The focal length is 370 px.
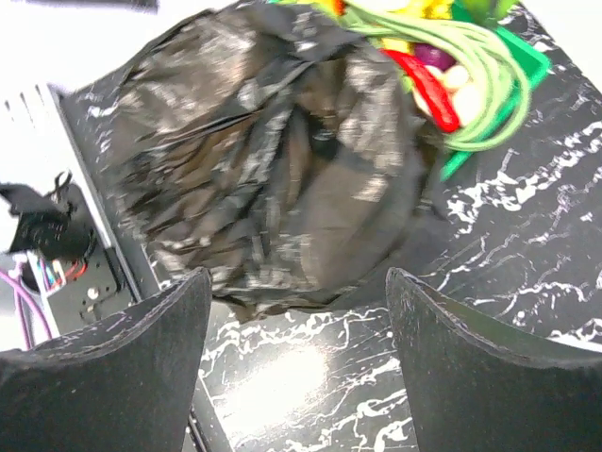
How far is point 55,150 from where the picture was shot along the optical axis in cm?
61.5

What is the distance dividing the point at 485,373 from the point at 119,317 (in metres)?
0.086

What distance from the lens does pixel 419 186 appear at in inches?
9.39

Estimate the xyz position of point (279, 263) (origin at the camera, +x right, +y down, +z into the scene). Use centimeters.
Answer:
(-1.3, 2.4, 23.5)

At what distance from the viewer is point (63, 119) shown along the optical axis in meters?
0.631

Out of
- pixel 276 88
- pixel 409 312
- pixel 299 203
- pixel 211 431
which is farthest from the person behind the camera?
pixel 211 431

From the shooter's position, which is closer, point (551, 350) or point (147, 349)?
point (551, 350)

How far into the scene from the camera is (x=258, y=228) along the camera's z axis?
0.822ft

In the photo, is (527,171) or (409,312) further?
(527,171)

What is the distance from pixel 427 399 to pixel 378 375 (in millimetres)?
416

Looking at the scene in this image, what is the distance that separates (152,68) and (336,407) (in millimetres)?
440

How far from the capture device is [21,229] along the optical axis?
1.438 ft

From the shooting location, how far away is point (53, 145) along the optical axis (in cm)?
61.7

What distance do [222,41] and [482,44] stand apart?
14.18 inches

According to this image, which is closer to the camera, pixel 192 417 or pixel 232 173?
pixel 232 173

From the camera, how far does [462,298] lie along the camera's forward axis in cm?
49.2

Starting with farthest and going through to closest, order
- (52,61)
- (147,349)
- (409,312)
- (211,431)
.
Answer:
(52,61) → (211,431) → (409,312) → (147,349)

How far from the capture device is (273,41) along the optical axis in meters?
0.275

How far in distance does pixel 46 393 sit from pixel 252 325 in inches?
18.84

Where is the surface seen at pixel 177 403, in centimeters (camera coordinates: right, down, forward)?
(-3.6, 5.2, 10.8)

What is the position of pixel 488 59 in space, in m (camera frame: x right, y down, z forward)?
(0.237, -0.210, 0.464)

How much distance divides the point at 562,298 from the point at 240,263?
1.495ft

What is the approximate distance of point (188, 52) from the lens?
28.6 centimetres
